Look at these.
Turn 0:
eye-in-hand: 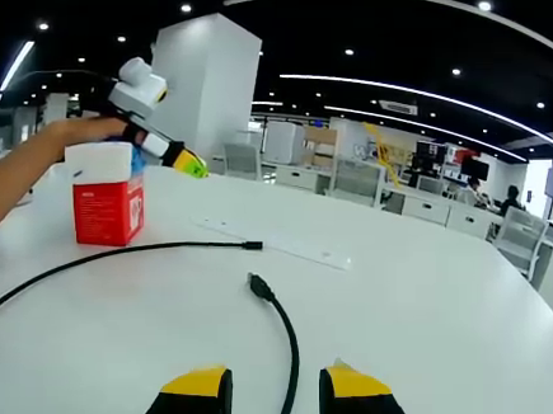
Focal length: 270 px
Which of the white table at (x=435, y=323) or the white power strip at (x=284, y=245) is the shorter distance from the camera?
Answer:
The white table
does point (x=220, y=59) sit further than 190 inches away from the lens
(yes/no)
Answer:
No
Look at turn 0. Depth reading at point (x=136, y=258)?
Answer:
12.3 inches
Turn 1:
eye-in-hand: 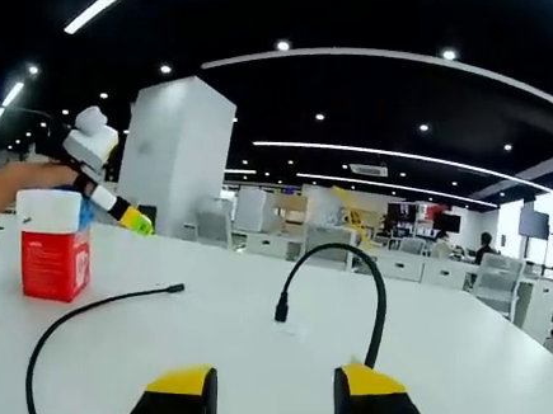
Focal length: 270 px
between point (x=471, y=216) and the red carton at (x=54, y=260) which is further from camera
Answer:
Point (x=471, y=216)
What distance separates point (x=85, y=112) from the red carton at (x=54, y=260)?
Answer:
8.1 inches
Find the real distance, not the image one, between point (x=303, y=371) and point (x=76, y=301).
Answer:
12.1 inches
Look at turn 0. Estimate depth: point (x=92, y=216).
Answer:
12.3 inches
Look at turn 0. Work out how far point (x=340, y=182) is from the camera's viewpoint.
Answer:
91.0 inches
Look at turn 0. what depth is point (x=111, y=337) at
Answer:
6.7 inches
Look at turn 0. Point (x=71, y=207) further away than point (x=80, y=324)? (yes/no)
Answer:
Yes
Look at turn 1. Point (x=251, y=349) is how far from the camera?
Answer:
10.4 inches
